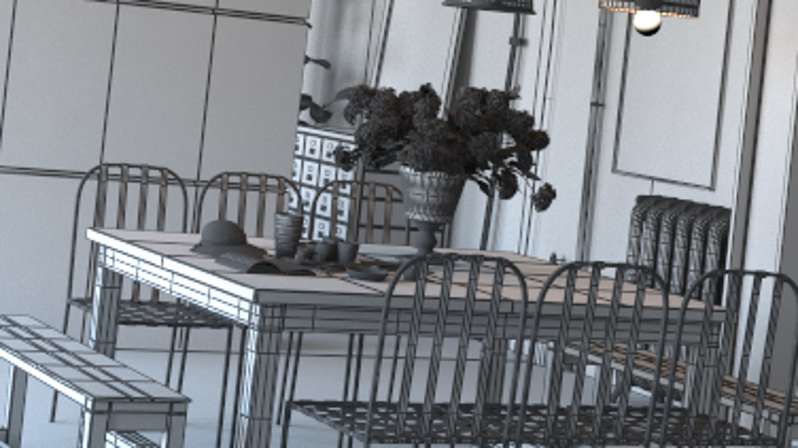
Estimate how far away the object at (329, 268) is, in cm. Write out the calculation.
Edge pixels: (280, 264), (386, 270)
Real size: about 34.3 cm
Size in pixels = sqrt((386 - 280)^2 + (270 - 264)^2) = 106 px
Focal length: about 1880 px
Depth = focal length * real size / size in pixels = 1880 * 34.3 / 106 = 608.3 cm
